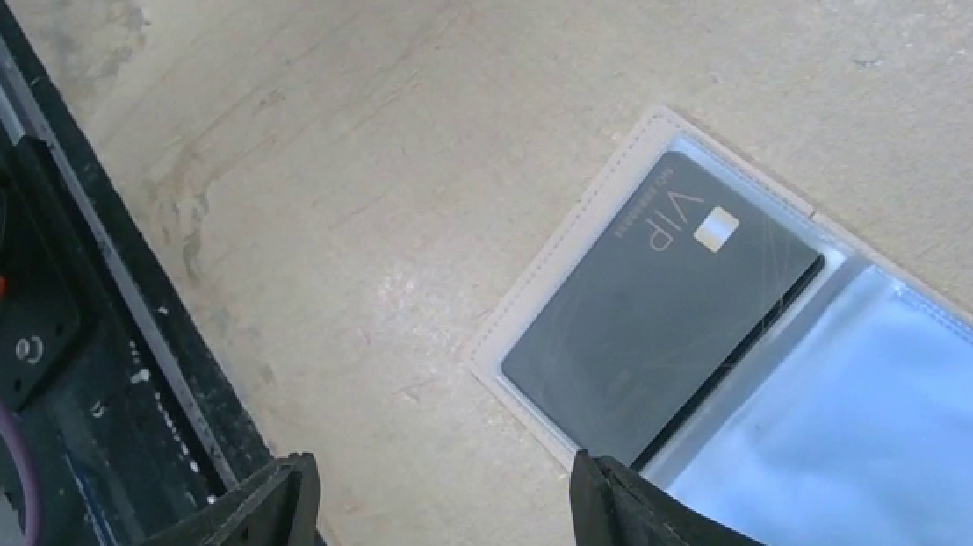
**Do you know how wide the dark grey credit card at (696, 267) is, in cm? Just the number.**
5.3

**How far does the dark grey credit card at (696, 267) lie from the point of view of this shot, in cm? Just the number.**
21.6

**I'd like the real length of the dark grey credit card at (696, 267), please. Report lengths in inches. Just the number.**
3.4

